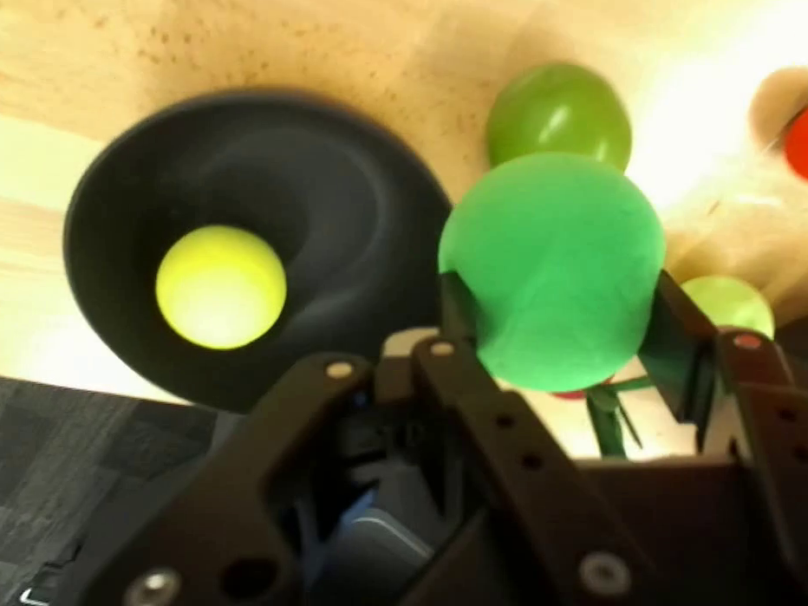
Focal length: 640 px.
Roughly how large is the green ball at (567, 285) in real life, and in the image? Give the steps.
Actual size ~ 6.0 cm
Edges: (513, 161), (608, 377)
Size in pixels = sqrt((608 - 513)**2 + (377 - 161)**2) = 236 px
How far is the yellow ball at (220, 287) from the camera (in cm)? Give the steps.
Actual size ~ 5.6 cm
Edges: (176, 331), (266, 242)
Size in pixels = sqrt((266 - 176)**2 + (331 - 242)**2) = 127 px
Depth = focal length * actual size / size in pixels = 640 * 5.6 / 127 = 28.2 cm
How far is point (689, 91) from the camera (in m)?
0.310
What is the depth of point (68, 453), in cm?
155.7
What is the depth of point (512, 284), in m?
0.149
